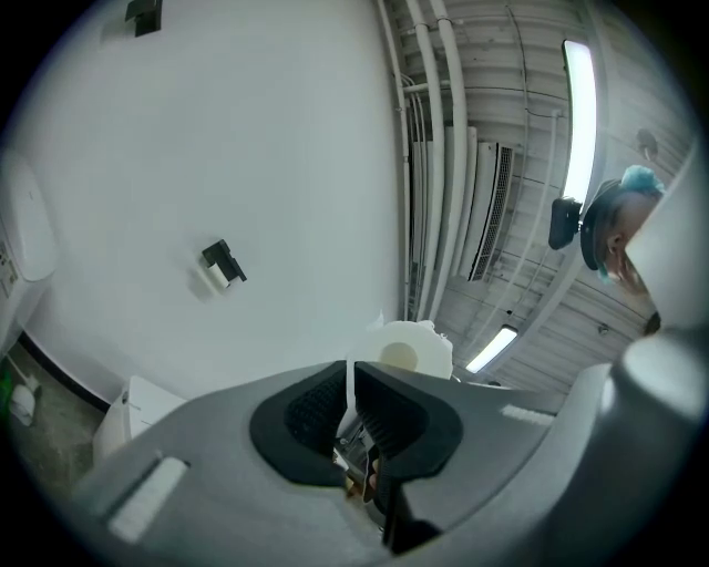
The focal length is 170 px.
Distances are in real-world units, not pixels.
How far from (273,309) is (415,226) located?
5.026 feet

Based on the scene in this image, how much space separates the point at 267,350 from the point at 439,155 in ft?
6.011

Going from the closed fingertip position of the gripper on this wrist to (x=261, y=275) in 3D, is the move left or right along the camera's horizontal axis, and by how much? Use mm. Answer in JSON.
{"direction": "left", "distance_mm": 447}

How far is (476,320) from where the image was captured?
6.689 feet

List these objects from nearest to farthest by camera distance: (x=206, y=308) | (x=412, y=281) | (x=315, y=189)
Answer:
(x=206, y=308) → (x=315, y=189) → (x=412, y=281)

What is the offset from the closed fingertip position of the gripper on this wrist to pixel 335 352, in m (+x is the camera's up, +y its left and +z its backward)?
(-0.632, 0.162, -1.460)

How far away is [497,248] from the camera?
4.518ft

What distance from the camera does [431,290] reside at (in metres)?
1.934

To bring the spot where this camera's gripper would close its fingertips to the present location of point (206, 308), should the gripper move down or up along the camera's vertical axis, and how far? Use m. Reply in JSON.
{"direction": "down", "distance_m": 0.060}

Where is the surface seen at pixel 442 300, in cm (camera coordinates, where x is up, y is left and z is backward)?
(-26.0, -135.4, -228.7)

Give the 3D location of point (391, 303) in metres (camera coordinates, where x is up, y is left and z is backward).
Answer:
(-0.275, -0.534, -2.149)

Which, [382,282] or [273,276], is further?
[382,282]

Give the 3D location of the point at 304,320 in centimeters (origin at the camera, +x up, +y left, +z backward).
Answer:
(-25.6, 31.7, -110.3)

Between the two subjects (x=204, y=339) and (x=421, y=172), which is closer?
(x=204, y=339)

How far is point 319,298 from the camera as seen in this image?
1.140 m

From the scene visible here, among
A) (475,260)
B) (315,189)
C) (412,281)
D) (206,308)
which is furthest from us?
(412,281)

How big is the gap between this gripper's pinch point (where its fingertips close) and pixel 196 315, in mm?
835

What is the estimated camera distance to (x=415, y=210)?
1527 millimetres

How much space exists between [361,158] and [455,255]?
123.8 cm

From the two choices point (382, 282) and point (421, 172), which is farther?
point (382, 282)

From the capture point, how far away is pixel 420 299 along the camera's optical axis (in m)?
2.089

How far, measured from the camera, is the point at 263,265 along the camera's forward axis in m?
0.761

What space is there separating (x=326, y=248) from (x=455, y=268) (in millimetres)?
1383

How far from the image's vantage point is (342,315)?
142.5 cm

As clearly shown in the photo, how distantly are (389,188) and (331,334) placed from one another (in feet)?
4.399

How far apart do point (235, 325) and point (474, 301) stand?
2.515 metres

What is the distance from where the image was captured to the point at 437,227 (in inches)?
55.09
